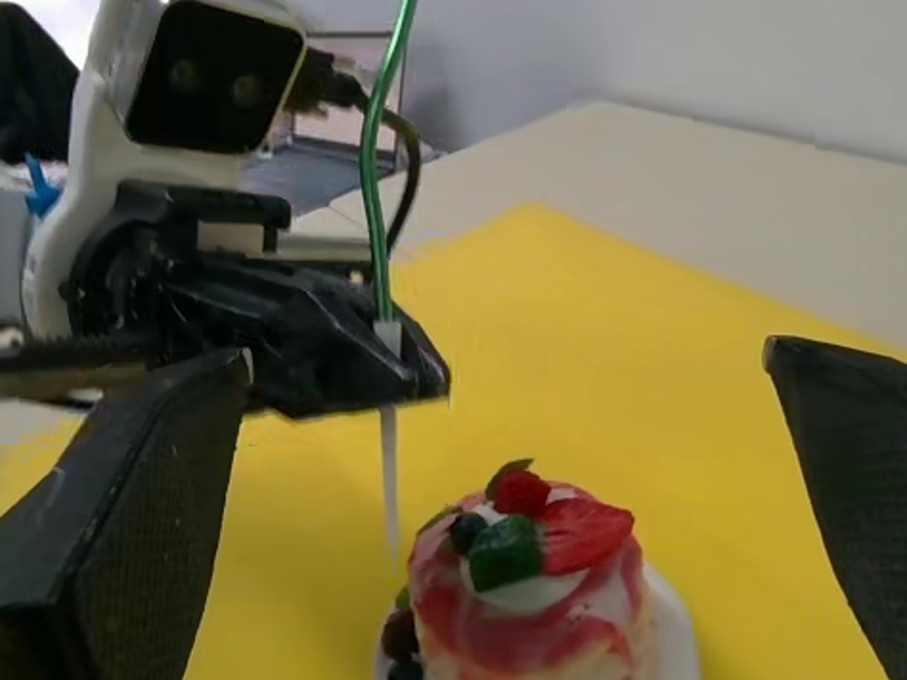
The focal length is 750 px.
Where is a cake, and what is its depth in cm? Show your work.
Pixel: (530, 598)
Opposite edges: (410, 606), (651, 606)
Apparent size = 651 − 410 = 241 px
Actual size ≈ 8.0 cm
Distance from the camera = focal length × actual size ÷ apparent size = 750 × 8.0 ÷ 241 = 24.9 cm
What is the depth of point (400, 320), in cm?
15.1
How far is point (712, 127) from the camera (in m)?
0.79
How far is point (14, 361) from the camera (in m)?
0.16
